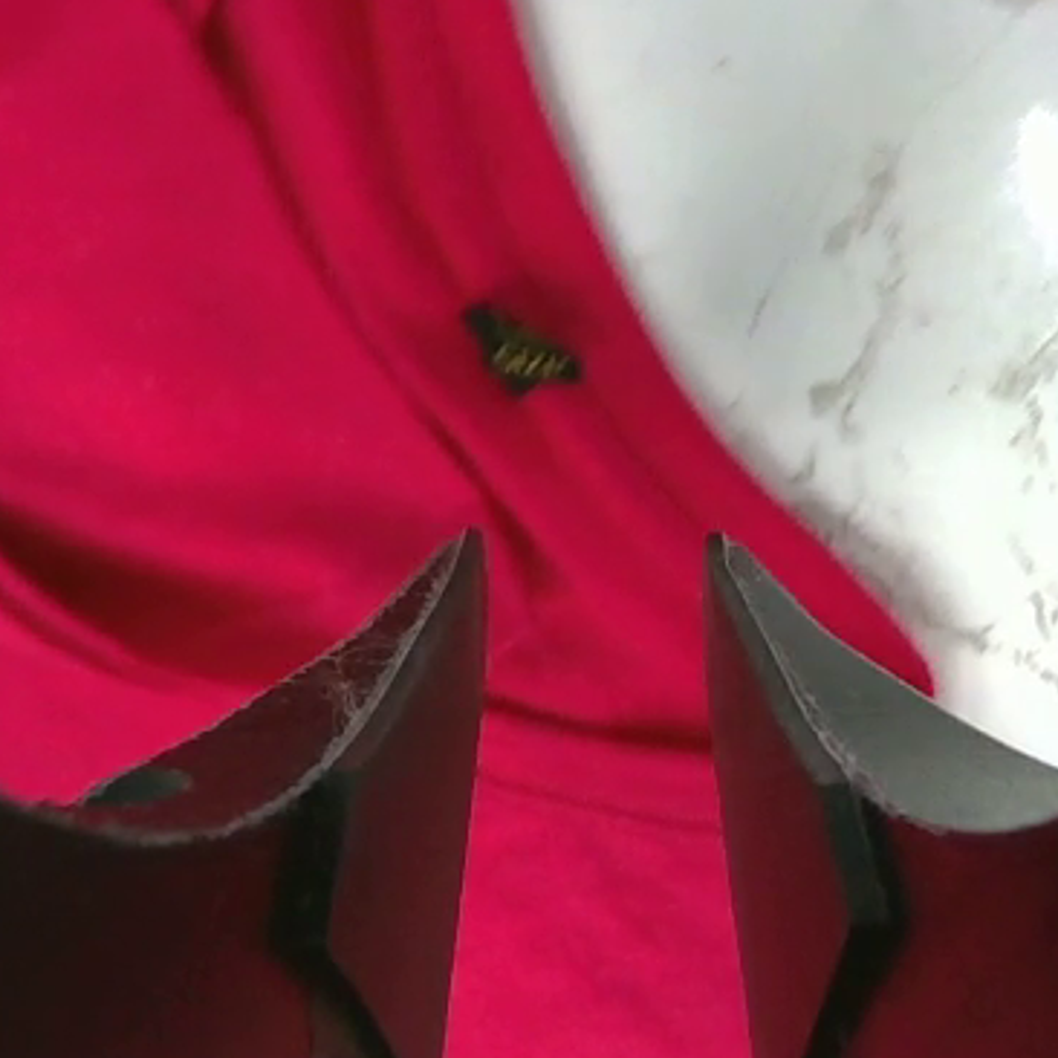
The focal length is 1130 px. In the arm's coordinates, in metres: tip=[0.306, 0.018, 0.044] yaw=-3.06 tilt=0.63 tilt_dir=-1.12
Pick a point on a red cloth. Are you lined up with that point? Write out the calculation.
Red cloth: at (119, 145)
Going straight down, the gripper lands at: (644, 483)
Gap right in the image: about -0.085 m
Gap up in the image: about 0.052 m
Image right, in the arm's axes = (cos(yaw), sin(yaw)) = (cos(-3.06), sin(-3.06)) = (-0.997, -0.082)
Image up, in the arm's axes = (-sin(yaw), cos(yaw)) = (0.082, -0.997)
Move = gap right * image right + gap up * image up = -0.085 * (-0.997, -0.082) + 0.052 * (0.082, -0.997) = (0.089, -0.045) m
New position = tip + move = (0.306, 0.018) + (0.089, -0.045) = (0.395, -0.027) m
Distance to move = sqrt(0.089^2 + (-0.045)^2) = 0.100 m
Lined up (within 0.02 m)? 0.100 >= 0.02, so no
